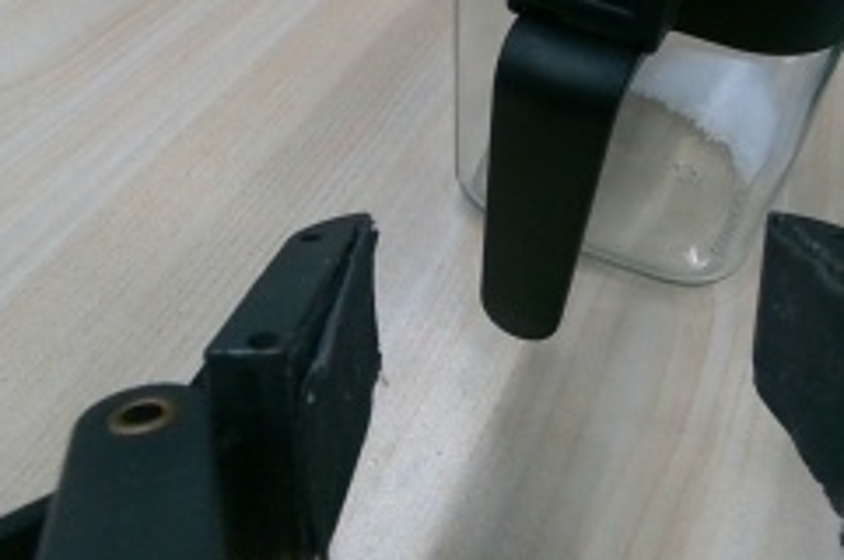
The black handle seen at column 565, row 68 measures 0.016 m across.
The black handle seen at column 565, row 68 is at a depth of 0.105 m.
